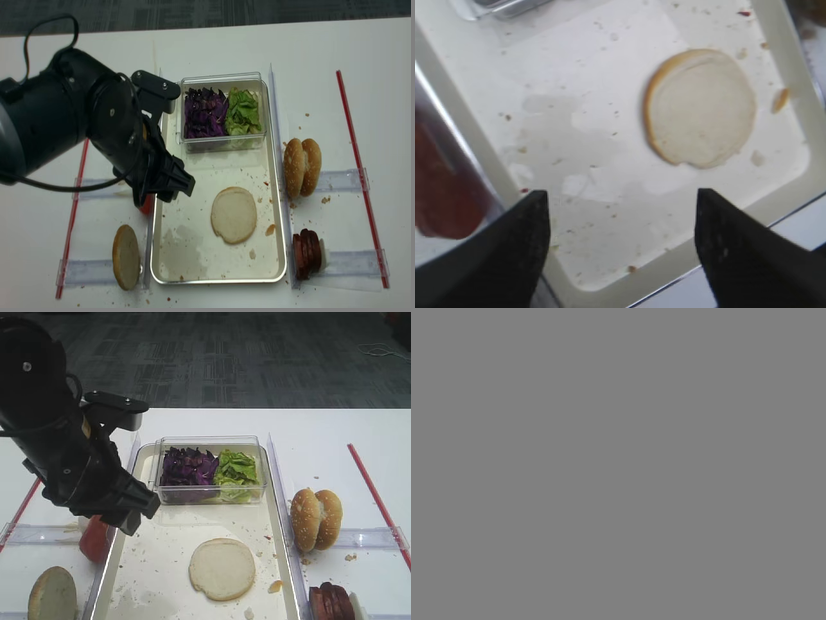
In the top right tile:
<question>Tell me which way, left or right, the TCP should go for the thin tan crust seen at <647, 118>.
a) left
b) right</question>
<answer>b)</answer>
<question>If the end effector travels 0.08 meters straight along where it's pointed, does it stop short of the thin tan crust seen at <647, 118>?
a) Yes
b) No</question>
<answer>a)</answer>
